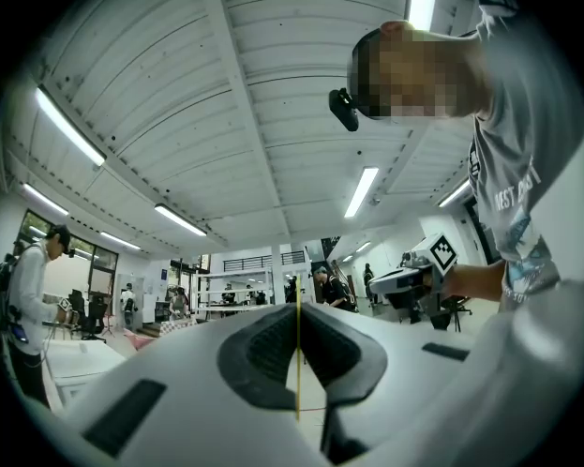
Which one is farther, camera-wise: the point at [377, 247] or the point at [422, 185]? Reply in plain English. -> The point at [377, 247].
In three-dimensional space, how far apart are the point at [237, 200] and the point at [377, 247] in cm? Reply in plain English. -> 487 centimetres or so.
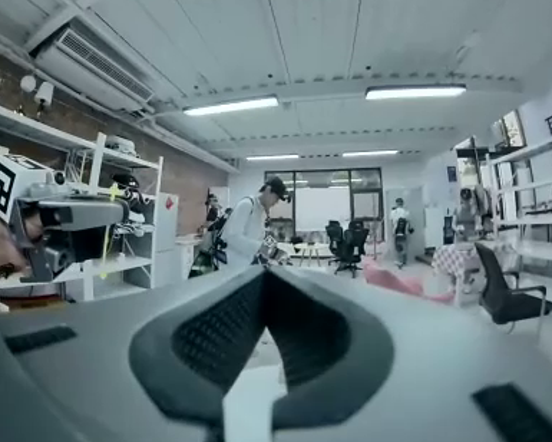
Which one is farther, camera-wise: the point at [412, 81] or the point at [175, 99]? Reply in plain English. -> The point at [175, 99].
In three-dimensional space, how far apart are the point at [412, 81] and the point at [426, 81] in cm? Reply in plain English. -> 19 centimetres or so.
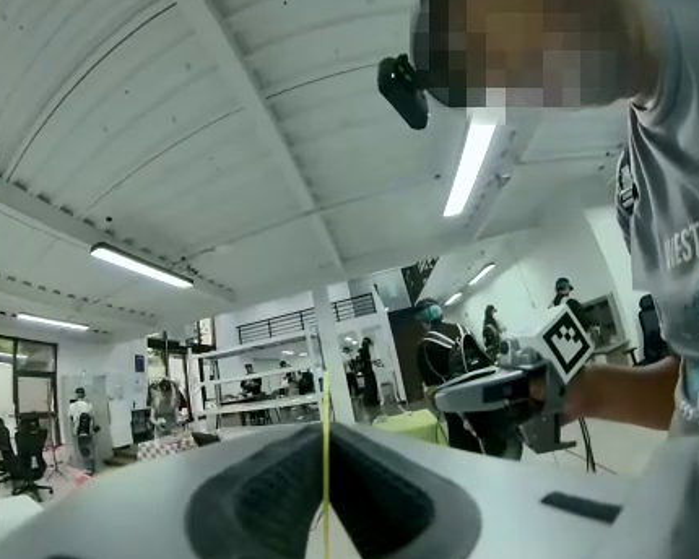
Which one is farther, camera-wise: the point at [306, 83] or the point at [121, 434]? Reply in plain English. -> The point at [121, 434].
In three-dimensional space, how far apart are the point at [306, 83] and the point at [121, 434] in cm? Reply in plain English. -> 613 centimetres or so.
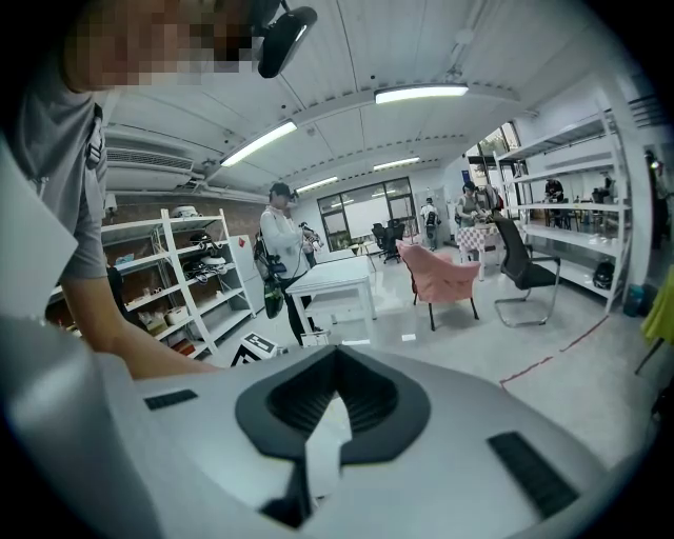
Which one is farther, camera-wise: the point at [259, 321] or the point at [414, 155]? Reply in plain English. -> The point at [414, 155].
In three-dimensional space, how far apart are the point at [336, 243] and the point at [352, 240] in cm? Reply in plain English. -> 45 centimetres or so.
